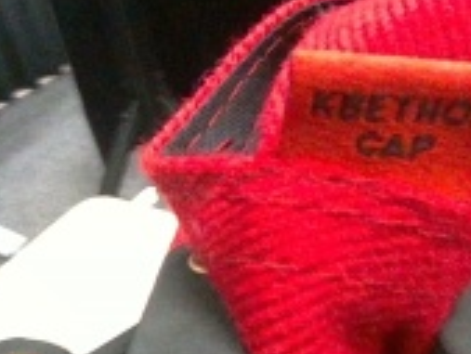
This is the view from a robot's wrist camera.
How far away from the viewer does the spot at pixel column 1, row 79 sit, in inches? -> Its depth is about 94 in.
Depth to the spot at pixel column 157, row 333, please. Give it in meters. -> 0.07 m, roughly.
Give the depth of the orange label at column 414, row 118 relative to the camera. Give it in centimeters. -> About 6 cm.
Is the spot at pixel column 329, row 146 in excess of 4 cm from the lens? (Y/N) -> Y.
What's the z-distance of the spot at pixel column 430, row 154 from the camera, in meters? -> Depth: 0.06 m.
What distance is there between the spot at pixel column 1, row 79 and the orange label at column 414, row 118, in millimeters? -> About 2539 mm, straight-line.
